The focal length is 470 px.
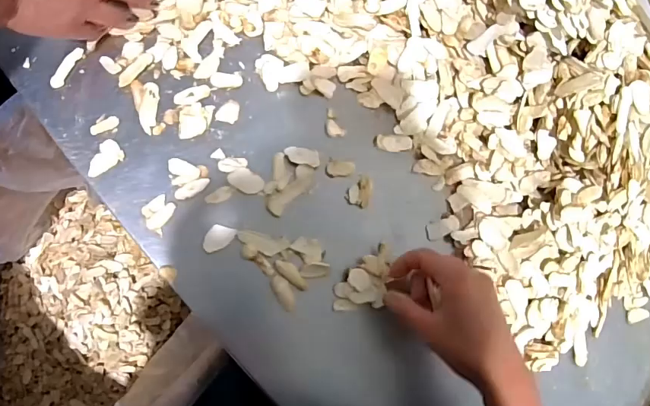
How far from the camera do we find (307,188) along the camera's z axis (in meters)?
0.43

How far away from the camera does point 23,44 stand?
0.39 m

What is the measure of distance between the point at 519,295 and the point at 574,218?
93 mm

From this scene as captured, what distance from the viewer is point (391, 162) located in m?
0.46

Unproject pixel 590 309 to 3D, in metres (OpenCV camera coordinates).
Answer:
(0.323, 0.112, 0.484)

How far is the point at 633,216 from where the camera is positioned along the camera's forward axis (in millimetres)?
428

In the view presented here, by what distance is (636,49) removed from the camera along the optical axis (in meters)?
0.36

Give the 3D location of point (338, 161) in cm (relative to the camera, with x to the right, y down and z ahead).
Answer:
(1.3, -4.0, 44.5)

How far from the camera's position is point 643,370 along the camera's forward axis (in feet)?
1.66

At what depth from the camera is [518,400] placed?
30.6 cm

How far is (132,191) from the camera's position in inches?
15.26

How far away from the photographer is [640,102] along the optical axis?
36.3 centimetres

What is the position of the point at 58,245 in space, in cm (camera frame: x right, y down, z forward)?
(-48.0, 6.5, 74.4)
